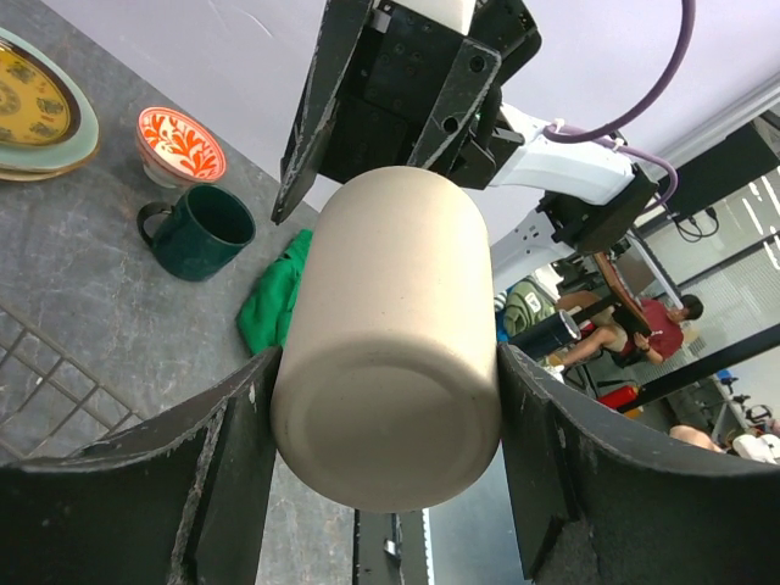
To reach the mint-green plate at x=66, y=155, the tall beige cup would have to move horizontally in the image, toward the left.
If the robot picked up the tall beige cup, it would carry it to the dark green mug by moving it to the left in the frame.
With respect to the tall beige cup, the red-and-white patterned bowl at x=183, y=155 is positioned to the left in the frame.
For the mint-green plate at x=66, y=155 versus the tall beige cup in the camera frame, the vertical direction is up.
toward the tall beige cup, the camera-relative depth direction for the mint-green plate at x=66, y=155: closer
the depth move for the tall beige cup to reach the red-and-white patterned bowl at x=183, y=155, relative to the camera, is farther
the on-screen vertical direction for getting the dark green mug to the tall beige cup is down
